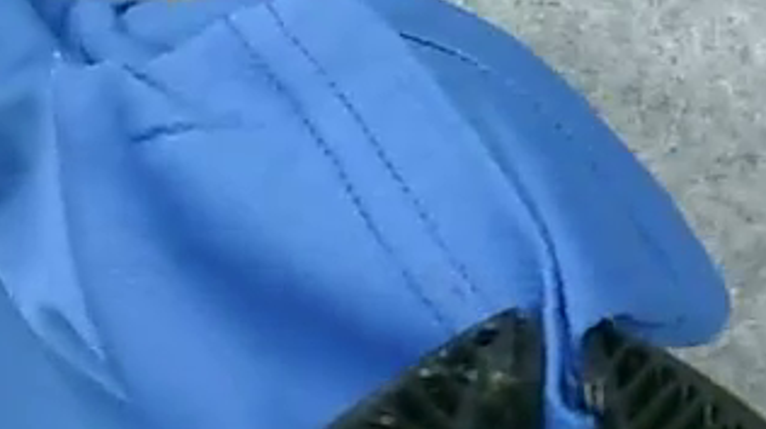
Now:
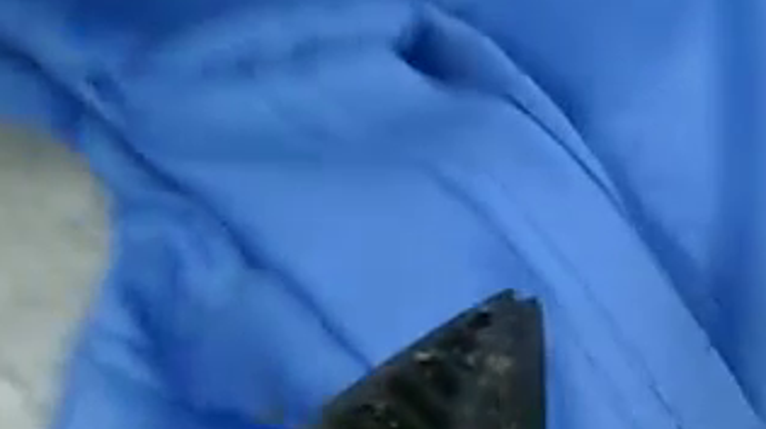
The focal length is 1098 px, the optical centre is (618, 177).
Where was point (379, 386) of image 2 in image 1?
on the gripper
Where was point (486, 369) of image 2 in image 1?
on the gripper
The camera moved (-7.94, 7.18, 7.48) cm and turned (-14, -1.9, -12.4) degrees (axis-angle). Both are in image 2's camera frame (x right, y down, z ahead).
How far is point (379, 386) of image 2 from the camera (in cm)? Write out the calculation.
In image 1: it moves with the camera, so can't triangulate
Estimated depth ~ 11.2 cm
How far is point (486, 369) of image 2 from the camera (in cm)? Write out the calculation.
In image 1: it moves with the camera, so can't triangulate
Estimated depth ~ 12.0 cm
